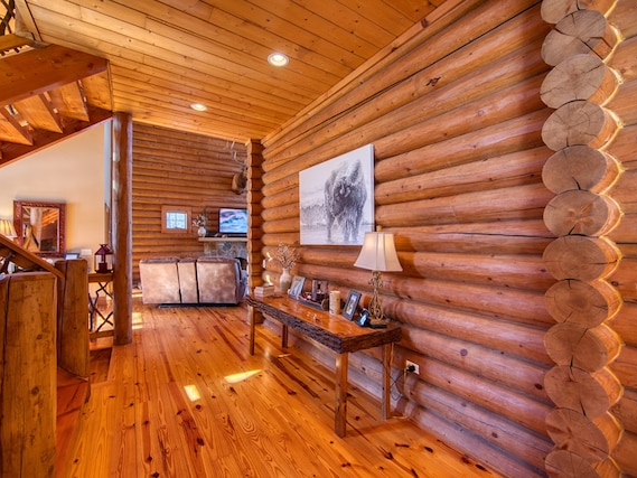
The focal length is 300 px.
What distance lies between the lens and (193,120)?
387 centimetres

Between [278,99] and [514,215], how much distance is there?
105 inches

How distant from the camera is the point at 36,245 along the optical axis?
6145mm

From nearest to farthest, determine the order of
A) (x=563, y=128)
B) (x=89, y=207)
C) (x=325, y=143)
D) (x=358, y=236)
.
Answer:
(x=563, y=128)
(x=358, y=236)
(x=325, y=143)
(x=89, y=207)

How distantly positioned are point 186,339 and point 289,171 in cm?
258

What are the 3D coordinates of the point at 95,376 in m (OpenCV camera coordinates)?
(-2.15, 1.33, 2.76)

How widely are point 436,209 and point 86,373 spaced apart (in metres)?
2.98

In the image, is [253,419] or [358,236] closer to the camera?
[253,419]

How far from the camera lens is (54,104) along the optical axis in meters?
3.23

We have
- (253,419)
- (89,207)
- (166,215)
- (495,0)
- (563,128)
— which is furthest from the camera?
(166,215)

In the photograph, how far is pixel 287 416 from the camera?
2.20 metres

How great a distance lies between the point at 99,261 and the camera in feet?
12.0

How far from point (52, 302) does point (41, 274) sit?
0.15 m

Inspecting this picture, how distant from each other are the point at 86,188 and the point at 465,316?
7.99 metres

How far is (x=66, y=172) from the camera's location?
6379 millimetres

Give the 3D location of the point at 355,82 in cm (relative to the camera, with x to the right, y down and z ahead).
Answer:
(34, -147, 281)

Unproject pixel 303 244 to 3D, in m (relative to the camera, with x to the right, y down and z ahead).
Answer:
(-0.18, 0.07, 3.54)

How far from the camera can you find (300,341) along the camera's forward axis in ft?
11.6

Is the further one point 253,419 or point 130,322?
point 130,322

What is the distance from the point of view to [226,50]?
7.95 ft

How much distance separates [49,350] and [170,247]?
24.7 feet

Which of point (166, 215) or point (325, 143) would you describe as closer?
point (325, 143)

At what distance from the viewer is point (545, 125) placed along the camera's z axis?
1.38 meters
